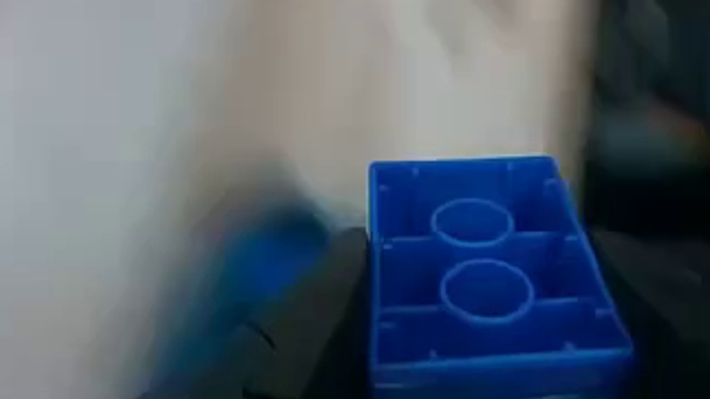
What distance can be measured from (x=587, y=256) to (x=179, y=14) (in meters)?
0.267

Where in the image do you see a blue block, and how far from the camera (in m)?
[481, 278], 0.095 m

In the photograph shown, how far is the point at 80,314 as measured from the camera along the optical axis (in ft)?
0.950

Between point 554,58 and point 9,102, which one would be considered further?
point 554,58

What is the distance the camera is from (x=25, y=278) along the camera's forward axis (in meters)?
0.281

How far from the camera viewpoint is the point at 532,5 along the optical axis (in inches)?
16.93

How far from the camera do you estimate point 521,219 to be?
0.109 m

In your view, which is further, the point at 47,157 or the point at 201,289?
the point at 201,289

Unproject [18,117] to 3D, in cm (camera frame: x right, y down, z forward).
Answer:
(-13.0, -3.2, 28.5)

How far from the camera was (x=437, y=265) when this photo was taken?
9.9cm

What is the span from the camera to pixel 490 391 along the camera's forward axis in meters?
0.088

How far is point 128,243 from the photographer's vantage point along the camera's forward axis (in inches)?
11.83

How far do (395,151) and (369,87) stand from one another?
36 mm

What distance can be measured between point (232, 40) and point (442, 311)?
0.870ft

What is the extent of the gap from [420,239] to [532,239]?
16 mm

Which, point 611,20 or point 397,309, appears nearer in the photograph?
point 397,309

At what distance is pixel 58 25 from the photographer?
295 millimetres

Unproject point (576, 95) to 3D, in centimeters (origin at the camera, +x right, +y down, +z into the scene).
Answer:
(14.1, -6.6, 44.0)
